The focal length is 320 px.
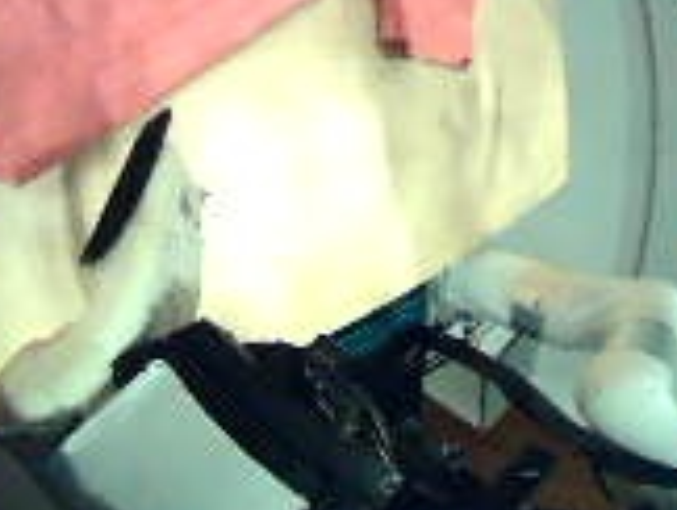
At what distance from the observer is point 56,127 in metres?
0.135

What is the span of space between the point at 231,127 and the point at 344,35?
0.125 meters

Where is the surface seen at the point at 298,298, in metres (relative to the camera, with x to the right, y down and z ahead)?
(-0.034, 0.039, 0.287)

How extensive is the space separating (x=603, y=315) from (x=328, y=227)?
29.9 cm

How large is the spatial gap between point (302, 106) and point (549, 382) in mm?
1712

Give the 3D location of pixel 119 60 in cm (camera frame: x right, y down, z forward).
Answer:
(-13.4, -10.2, 13.9)

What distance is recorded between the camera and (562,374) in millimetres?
1313

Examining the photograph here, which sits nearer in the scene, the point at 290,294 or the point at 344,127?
the point at 344,127

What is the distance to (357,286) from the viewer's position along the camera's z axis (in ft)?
1.046

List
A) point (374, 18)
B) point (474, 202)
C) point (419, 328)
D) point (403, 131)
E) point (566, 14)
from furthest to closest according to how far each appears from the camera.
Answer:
point (566, 14) → point (419, 328) → point (474, 202) → point (403, 131) → point (374, 18)

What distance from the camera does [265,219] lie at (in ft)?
0.799

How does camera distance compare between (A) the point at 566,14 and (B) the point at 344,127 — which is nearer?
(B) the point at 344,127

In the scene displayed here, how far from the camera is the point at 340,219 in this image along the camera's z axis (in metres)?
0.281

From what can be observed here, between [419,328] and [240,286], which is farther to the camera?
[419,328]

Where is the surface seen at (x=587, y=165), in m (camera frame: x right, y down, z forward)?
(0.828, -0.223, 0.857)

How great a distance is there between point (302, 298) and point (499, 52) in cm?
39.4

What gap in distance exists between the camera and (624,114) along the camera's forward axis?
681 millimetres

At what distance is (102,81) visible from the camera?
13.9cm

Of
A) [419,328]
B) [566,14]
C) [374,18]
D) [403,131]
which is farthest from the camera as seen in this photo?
[566,14]

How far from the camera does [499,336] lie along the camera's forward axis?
3.841 feet

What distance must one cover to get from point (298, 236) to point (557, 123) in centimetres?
54.6

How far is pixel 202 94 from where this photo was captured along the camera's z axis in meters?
0.184

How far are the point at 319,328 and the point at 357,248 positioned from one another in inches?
3.27
